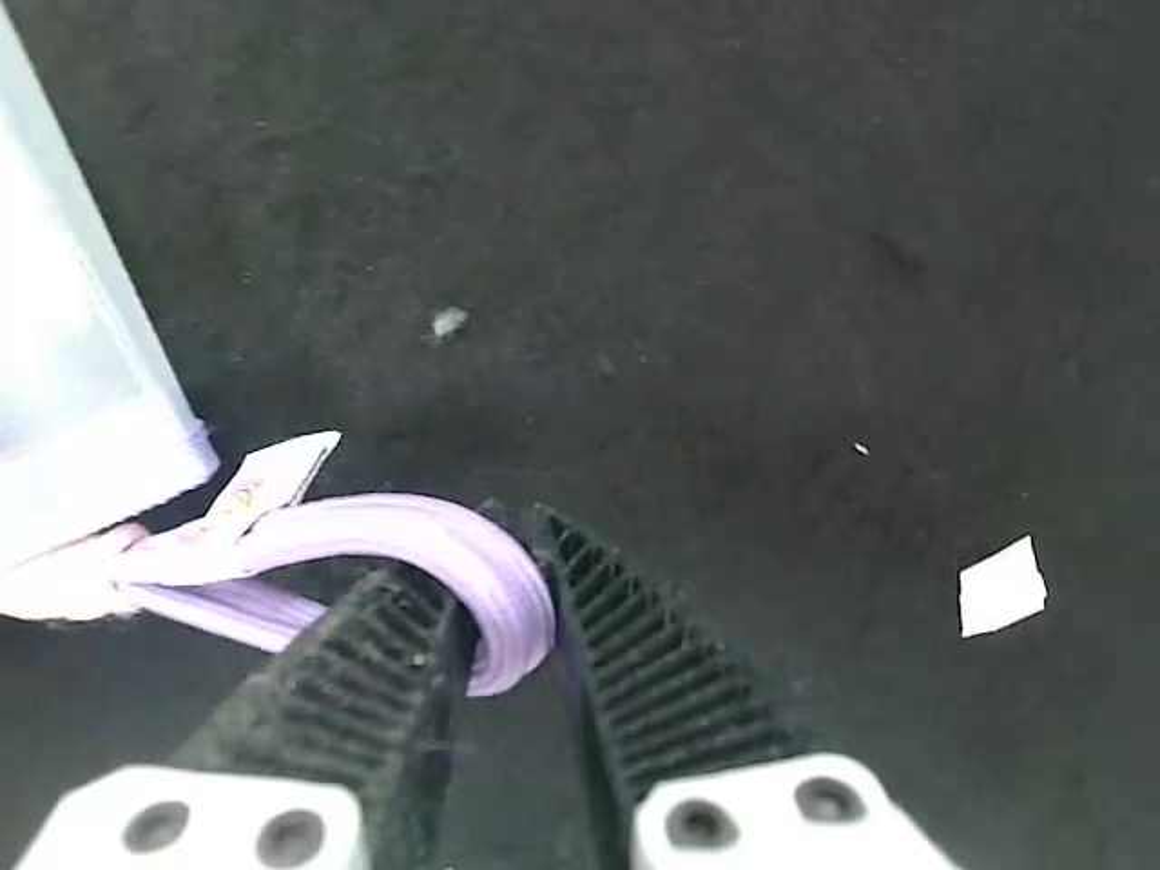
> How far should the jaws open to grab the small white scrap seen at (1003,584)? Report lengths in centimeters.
about 2.3 centimeters
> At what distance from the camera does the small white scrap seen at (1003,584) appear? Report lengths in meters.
about 0.220 meters
